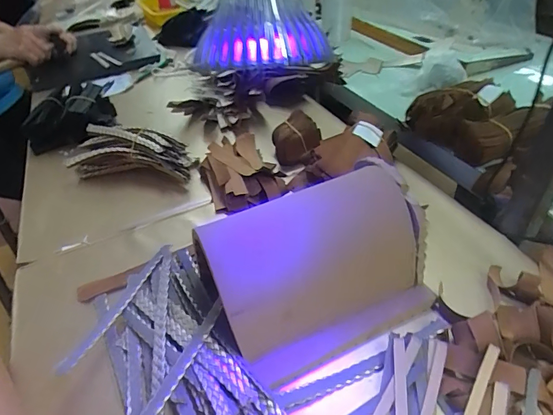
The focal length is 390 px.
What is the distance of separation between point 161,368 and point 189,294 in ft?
0.250

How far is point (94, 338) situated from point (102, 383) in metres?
0.041

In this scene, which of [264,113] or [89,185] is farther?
[264,113]

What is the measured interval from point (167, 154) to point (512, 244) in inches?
18.19

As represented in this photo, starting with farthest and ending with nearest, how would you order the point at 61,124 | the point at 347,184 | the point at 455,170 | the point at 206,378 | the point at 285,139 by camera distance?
the point at 61,124 → the point at 285,139 → the point at 455,170 → the point at 347,184 → the point at 206,378

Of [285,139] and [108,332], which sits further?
[285,139]

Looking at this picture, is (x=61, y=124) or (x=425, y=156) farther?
(x=61, y=124)

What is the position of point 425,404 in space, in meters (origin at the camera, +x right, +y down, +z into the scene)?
(0.118, 0.157, 0.309)

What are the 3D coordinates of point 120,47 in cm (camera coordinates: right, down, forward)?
(-38.5, -39.5, 95.8)

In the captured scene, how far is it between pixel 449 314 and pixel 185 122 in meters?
0.531

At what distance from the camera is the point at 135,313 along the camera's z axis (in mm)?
388

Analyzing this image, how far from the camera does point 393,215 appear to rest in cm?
37.3

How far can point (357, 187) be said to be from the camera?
0.375 m

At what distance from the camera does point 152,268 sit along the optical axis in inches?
17.17

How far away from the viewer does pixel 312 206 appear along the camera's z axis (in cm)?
37.3

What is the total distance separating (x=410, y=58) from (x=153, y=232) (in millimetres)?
556

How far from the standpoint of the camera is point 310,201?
0.372 metres

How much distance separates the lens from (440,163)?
1.750ft

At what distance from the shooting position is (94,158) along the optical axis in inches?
23.22

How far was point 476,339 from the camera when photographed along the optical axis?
322mm

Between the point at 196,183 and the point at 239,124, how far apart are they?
5.93 inches

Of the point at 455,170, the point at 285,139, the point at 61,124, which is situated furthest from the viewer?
the point at 61,124

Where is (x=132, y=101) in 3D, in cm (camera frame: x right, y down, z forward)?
(-29.3, -21.6, 79.1)
